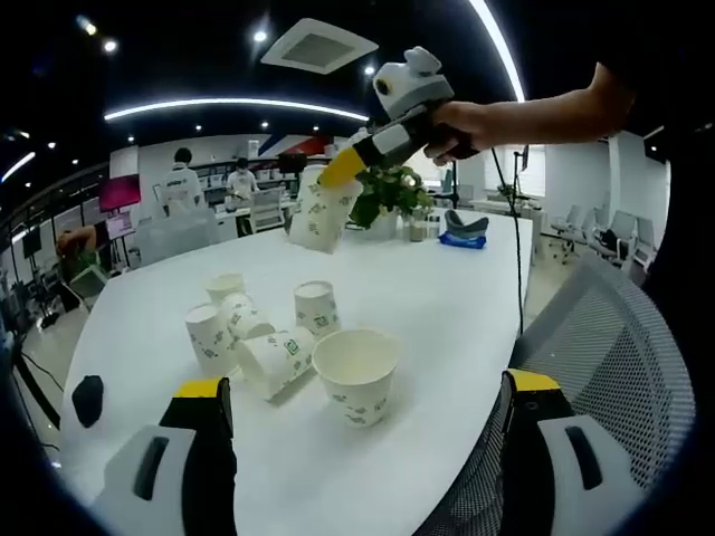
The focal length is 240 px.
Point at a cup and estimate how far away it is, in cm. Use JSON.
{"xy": [316, 312], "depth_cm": 29.2}
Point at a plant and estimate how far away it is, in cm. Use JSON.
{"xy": [391, 189], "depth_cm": 81.3}
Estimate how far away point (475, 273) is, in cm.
55.4
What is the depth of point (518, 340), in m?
0.31
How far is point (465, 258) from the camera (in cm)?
66.6
